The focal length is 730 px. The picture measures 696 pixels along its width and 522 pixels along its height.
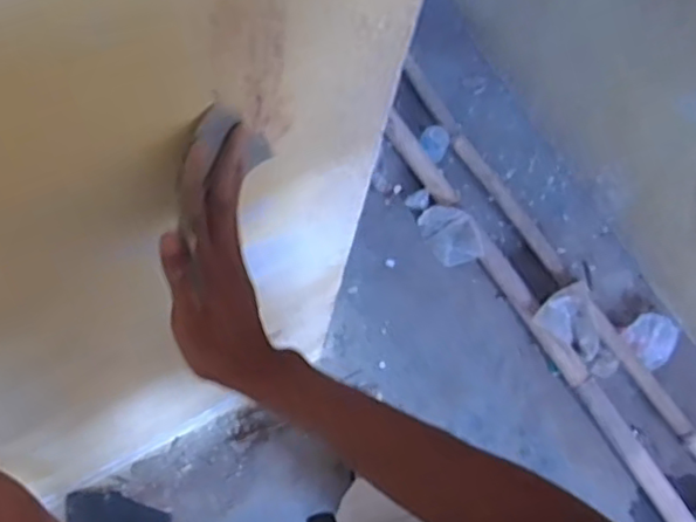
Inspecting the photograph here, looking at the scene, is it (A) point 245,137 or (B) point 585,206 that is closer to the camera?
(A) point 245,137

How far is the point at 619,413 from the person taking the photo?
1.710 meters

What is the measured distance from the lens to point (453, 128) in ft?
5.999

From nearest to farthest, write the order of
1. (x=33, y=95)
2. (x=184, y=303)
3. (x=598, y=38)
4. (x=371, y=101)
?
(x=184, y=303)
(x=371, y=101)
(x=33, y=95)
(x=598, y=38)

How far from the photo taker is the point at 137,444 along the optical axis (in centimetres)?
155.7

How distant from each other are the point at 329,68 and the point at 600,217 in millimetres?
1434

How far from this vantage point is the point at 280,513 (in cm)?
155.4

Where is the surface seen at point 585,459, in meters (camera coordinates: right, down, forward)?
(0.521, 0.447, 1.704)

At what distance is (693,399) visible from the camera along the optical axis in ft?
5.953

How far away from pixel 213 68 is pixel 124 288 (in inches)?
16.98

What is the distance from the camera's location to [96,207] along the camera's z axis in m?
0.764

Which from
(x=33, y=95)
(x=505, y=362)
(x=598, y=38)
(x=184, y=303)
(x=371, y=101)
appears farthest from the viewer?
(x=505, y=362)

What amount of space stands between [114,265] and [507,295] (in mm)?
1138

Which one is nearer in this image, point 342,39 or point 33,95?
point 342,39

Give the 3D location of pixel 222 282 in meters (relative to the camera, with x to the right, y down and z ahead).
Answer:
(-0.092, 0.016, 0.524)

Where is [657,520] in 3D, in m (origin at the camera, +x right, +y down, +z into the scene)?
(0.658, 0.562, 1.657)

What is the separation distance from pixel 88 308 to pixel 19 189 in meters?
0.160

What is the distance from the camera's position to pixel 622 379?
1.720 metres

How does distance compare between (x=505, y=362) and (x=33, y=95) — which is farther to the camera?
(x=505, y=362)

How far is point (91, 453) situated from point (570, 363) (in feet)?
3.559

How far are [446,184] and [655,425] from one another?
2.330 feet

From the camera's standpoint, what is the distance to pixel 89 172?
751mm

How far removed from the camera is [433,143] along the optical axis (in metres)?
1.852
